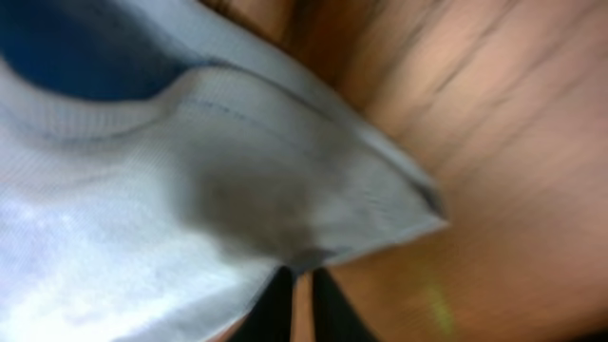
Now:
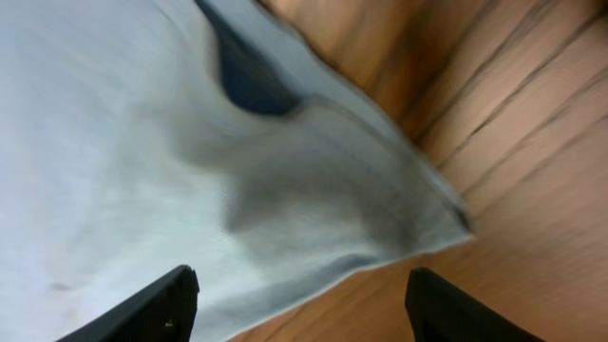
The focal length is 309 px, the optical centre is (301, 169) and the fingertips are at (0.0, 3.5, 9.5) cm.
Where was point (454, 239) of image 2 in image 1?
[421, 225]
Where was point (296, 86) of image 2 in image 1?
[183, 52]
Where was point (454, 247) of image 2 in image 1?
[421, 233]
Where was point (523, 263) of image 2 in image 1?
[515, 233]
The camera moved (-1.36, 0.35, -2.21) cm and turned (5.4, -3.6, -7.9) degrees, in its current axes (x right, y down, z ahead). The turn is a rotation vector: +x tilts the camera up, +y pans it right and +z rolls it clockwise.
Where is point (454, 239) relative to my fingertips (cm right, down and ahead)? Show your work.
Same point in image 1: (421, 225)
Lens distortion: small
Without the rotation = (421, 225) rotated by (-5.4, 3.6, 7.9) degrees = (436, 276)
Parallax in y = 276 - 239 = 37 px
Pixels from centre = 276 - 169 = 107 px
Depth = (focal length * move down - pixels from centre * move ahead) / parallax = (309 * 0.35 - 107 * (-2.21)) / 37 = (108.15 - (-236.47)) / 37 = 344.62 / 37 = 9.3 cm
Right of the camera = (x - centre x) * depth / focal length = (454 - 301) * 9.3 / 309 = 4.6 cm
Down from the camera = (y - centre y) * depth / focal length = (239 - 169) * 9.3 / 309 = 2.1 cm
From the fingertips = (right, down, depth) - fingertips = (4.6, 2.1, 9.3) - (0.0, 3.5, 9.5) = (4.6, -1.4, -0.2) cm
Between the fingers? maybe
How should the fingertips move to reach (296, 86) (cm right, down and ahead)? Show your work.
Same point in image 1: (183, 52)
Lens distortion: small
Without the rotation = (183, 52) rotated by (-5.4, 3.6, 7.9) degrees = (222, 73)
Parallax in x = 222 - 296 = -74 px
Pixels from centre = 222 - 301 = -79 px
Depth = (focal length * move right - pixels from centre * move ahead) / parallax = (309 * (-1.36) - (-79) * (-2.21)) / (-74) = (-420.24 - 174.59) / (-74) = -594.83 / (-74) = 8.0 cm
Right of the camera = (x - centre x) * depth / focal length = (296 - 301) * 8.0 / 309 = -0.1 cm
Down from the camera = (y - centre y) * depth / focal length = (86 - 169) * 8.0 / 309 = -2.1 cm
From the fingertips = (right, down, depth) - fingertips = (-0.1, -2.1, 8.0) - (0.0, 3.5, 9.5) = (-0.1, -5.6, -1.5) cm
Between the fingers? no
